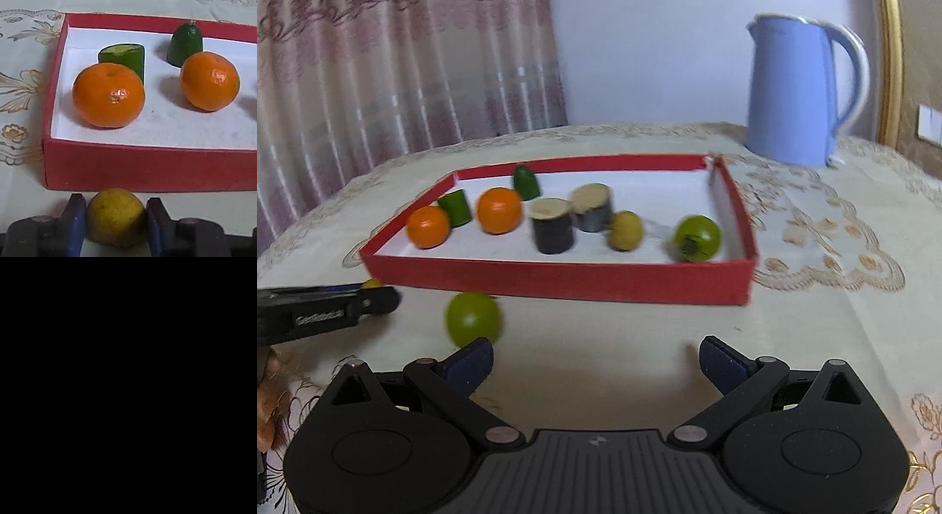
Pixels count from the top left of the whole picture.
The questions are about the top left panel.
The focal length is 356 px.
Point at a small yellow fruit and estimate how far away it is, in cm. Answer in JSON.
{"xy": [116, 218], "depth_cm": 13.9}
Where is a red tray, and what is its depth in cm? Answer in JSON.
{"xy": [247, 172], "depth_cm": 17.7}
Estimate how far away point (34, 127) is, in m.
0.221
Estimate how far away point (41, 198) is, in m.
0.173
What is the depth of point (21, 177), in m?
0.183
